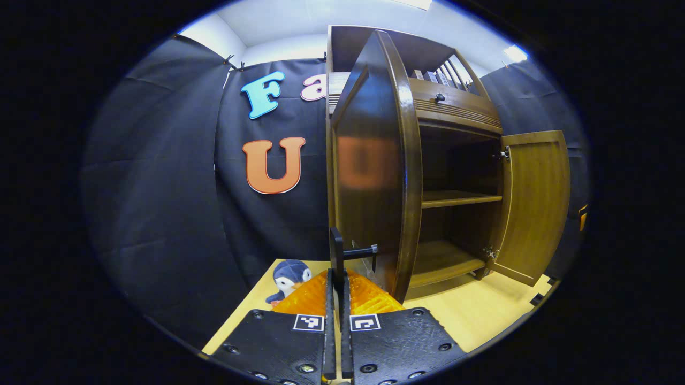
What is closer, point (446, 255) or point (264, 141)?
point (446, 255)

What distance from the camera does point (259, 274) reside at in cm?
77.7

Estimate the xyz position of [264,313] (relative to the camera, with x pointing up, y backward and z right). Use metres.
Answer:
(-0.068, -0.061, -0.039)

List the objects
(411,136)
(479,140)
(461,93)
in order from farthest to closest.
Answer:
(479,140) → (461,93) → (411,136)

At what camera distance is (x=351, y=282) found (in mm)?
112

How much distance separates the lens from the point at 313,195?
762mm

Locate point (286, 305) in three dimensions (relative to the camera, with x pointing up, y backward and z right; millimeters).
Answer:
(-74, -78, -32)

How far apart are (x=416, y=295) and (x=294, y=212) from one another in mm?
634

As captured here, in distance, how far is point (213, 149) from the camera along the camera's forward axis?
0.609 m

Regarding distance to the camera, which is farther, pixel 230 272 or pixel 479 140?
pixel 230 272

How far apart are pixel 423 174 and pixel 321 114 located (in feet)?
1.827

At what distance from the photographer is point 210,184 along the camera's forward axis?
0.607m

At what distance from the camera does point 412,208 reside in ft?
0.355

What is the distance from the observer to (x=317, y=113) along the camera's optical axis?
73.0cm

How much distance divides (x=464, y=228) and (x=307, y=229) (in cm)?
70.0

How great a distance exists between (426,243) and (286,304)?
0.755 m

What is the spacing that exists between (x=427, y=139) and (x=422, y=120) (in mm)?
225

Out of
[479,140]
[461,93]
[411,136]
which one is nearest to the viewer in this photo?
[411,136]

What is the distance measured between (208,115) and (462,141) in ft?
3.499

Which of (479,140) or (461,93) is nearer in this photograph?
(461,93)

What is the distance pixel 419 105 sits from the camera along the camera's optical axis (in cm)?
31.2

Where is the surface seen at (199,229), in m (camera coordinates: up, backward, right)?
(-0.160, -0.525, -0.594)

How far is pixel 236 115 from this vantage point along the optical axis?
2.171ft
